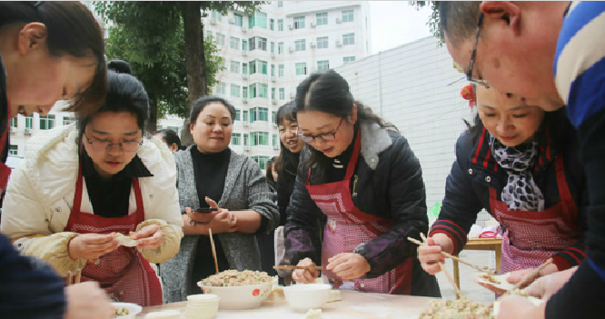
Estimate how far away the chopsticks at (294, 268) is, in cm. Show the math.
Edges: (273, 267), (321, 267)
Real size: about 22.5 cm
Size in pixels = 321 - 273 = 48 px
Focal length: about 420 px
Depth = focal length * real size / size in pixels = 420 * 22.5 / 48 = 196.9 cm
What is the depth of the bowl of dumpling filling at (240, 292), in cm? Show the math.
Edges: (197, 283), (275, 283)
Real size: about 31.5 cm
Size in pixels = 275 - 197 = 78 px
Depth = focal length * real size / size in pixels = 420 * 31.5 / 78 = 169.6 cm
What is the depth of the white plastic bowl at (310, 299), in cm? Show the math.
Edges: (285, 298), (331, 289)
Real size: about 17.8 cm
Size in pixels = sqrt((331 - 285)^2 + (298 - 289)^2) = 47 px
Depth = focal length * real size / size in pixels = 420 * 17.8 / 47 = 159.1 cm
